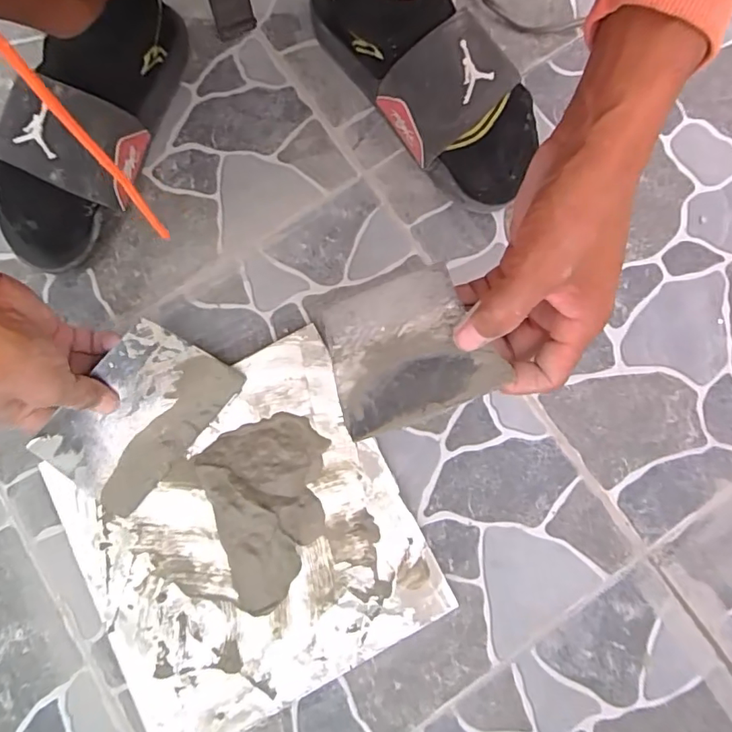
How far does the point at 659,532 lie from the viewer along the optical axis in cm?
40.5

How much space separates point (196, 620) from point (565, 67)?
0.579 m

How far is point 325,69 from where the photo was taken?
0.483 meters

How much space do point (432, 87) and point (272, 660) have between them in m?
0.457

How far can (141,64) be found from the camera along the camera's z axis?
41.3cm

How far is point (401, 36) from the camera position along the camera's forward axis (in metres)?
0.391

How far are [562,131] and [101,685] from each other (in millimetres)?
486

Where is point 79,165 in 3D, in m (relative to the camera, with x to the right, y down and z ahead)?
(-0.230, -0.161, 0.405)

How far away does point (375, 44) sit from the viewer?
1.331 ft

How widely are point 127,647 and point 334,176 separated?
0.421 meters

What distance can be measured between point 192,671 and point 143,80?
0.474m

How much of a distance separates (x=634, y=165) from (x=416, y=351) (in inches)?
5.42

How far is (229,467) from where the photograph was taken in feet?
1.284

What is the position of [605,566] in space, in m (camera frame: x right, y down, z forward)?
(0.190, 0.160, 0.401)

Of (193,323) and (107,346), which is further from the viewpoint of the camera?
(193,323)

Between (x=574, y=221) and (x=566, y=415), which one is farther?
(x=566, y=415)

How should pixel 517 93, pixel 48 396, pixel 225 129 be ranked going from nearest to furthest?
pixel 48 396, pixel 517 93, pixel 225 129

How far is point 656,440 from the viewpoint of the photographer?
16.40 inches

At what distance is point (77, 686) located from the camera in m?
0.381

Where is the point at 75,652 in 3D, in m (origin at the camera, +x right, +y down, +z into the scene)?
(-0.222, 0.220, 0.386)

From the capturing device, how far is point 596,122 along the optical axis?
23.6 cm

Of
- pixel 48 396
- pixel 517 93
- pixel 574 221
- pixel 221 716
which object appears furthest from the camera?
pixel 517 93
